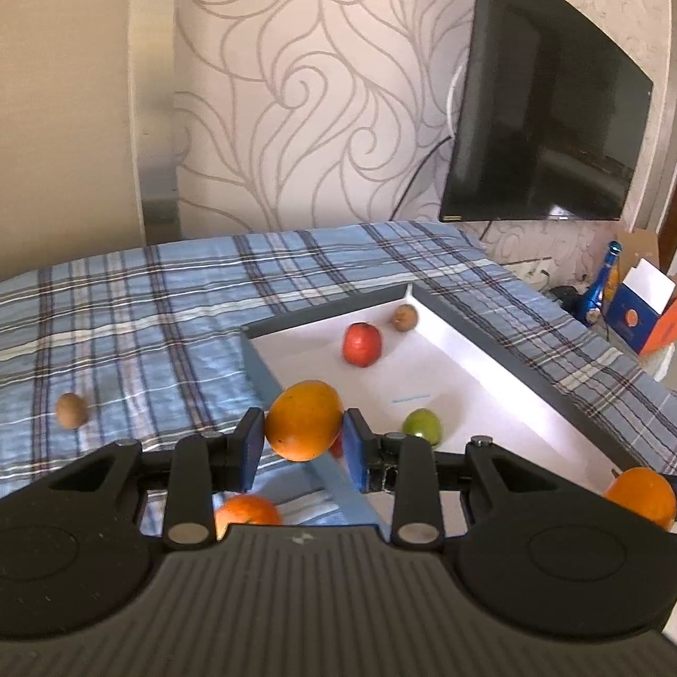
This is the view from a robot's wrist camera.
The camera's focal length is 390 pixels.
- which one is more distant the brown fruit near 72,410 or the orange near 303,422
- Probably the brown fruit.
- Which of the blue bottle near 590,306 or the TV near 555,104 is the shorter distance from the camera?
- The TV is nearer.
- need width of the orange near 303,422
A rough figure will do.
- I'd put it at 3 cm.
